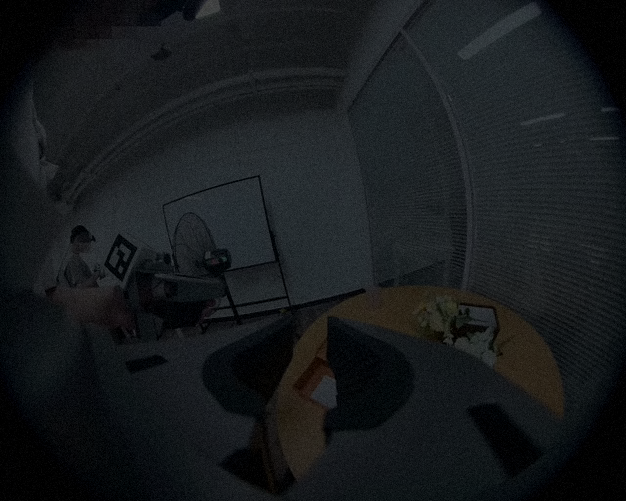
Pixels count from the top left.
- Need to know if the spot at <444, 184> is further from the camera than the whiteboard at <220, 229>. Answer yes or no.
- no
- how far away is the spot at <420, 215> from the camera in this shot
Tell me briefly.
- It's about 0.92 metres away.
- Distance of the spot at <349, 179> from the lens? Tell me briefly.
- Roughly 1.79 metres.
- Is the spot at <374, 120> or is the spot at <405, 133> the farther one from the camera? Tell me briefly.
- Farther: the spot at <374, 120>
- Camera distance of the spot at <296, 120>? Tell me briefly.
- Roughly 1.61 metres from the viewpoint.
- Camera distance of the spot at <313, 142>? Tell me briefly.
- 1.68 metres or so.
